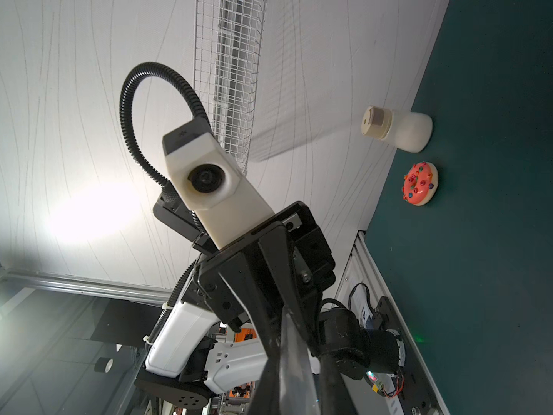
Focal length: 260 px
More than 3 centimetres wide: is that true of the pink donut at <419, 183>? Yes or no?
yes

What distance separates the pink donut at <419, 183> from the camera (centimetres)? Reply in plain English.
The distance between the lens and the pink donut at <419, 183> is 41.6 centimetres.

